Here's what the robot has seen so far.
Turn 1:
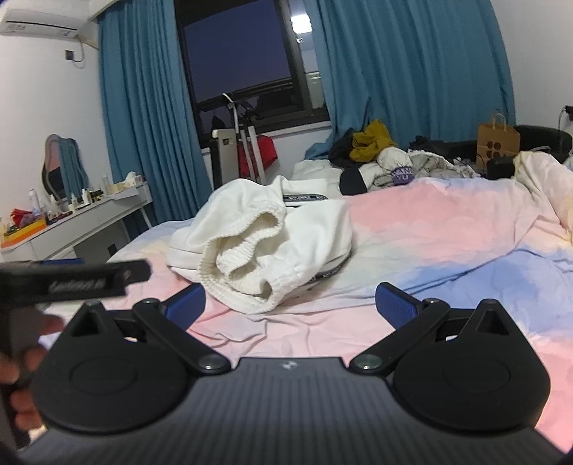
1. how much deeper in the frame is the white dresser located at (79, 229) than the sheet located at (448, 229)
I'd say 2.2 ft.
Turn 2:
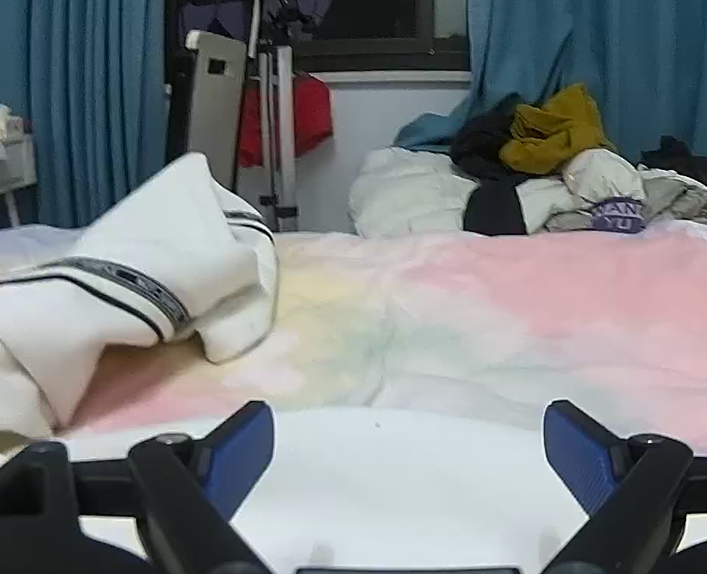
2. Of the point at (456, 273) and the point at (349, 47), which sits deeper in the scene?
My answer is the point at (349, 47).
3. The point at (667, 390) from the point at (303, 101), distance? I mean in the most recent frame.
That's roughly 4.5 ft.
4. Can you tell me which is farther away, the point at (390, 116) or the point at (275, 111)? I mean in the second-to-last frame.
It would be the point at (275, 111).
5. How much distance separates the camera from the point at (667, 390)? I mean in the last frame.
Somewhere near 1.2 ft.
